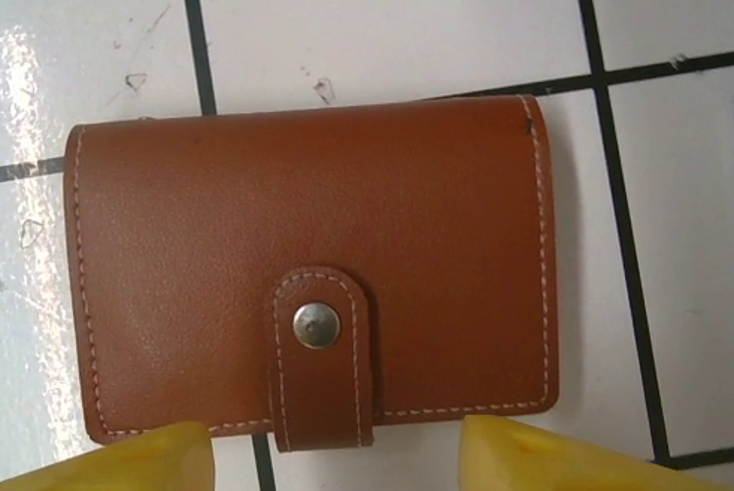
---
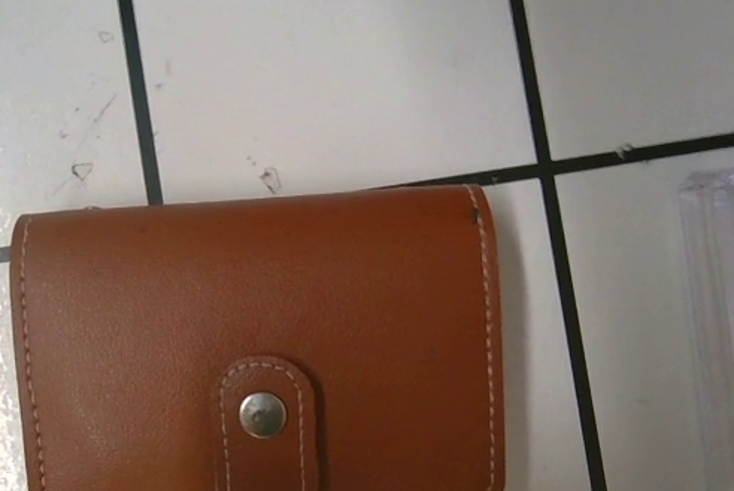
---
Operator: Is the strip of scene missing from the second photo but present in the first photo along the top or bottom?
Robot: bottom
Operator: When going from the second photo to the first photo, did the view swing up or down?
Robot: down
